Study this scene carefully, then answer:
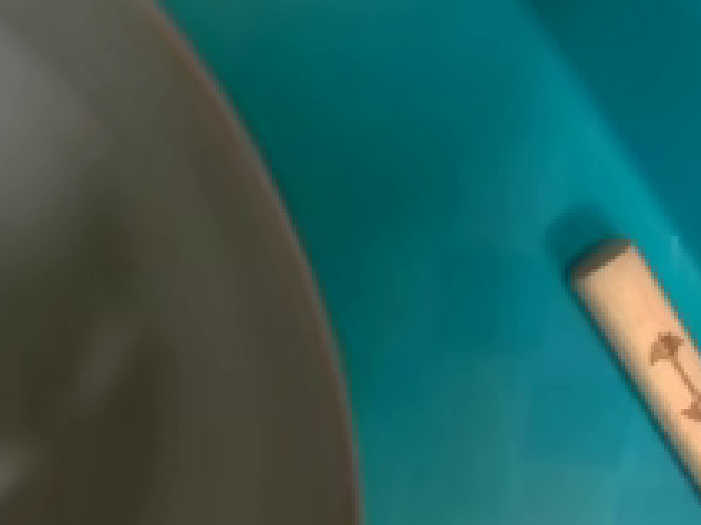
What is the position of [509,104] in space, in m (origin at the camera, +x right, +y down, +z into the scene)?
(0.017, -0.017, 0.117)

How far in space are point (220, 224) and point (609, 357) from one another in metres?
0.051

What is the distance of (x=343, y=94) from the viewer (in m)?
0.116

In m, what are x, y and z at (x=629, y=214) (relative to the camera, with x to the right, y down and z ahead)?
(0.030, -0.005, 0.120)

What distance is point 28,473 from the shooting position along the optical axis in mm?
109

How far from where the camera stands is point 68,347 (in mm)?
106

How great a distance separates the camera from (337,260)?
120mm

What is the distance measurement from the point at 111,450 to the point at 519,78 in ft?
0.189

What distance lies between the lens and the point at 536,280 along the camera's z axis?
0.121 meters

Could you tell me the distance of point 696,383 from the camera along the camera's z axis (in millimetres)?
120

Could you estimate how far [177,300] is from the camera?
0.335 ft

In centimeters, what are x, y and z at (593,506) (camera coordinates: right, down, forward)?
(2.8, 2.9, 12.7)

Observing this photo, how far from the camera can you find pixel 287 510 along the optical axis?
97 millimetres

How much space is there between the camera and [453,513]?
0.414ft

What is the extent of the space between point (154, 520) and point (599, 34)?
66 millimetres
